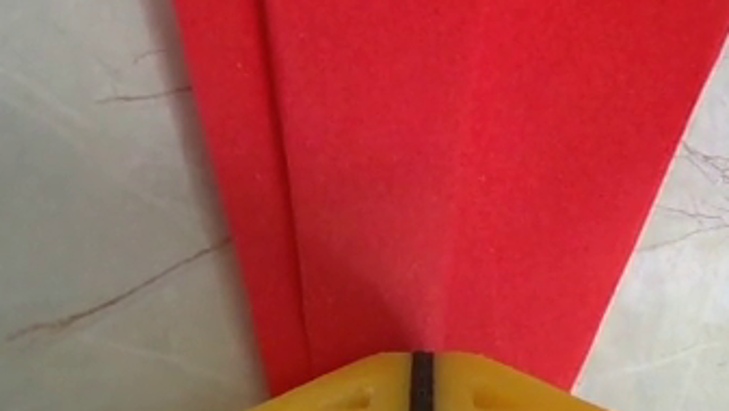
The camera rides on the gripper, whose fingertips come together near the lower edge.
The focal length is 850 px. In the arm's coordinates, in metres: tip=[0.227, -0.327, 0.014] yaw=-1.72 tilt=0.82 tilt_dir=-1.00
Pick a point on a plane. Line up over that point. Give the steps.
Plane: at (448, 59)
Where the gripper would land: (397, 394)
Offset right in the image ≈ 0.004 m
Offset up in the image ≈ 0.038 m
Image right, in the arm's axes = (cos(yaw), sin(yaw)) = (cos(-1.72), sin(-1.72)) = (-0.149, -0.989)
Image up, in the arm's axes = (-sin(yaw), cos(yaw)) = (0.989, -0.149)
Move = offset right × image right + offset up × image up = 0.004 × (-0.149, -0.989) + 0.038 × (0.989, -0.149) = (0.037, -0.010) m
Target = tip + move = (0.227, -0.327) + (0.037, -0.010) = (0.264, -0.337) m
Length of the move = √(0.037² + (-0.010)²) = 0.038 m
Lined up before the move (within 0.02 m)? 0.038 ≥ 0.02, so no
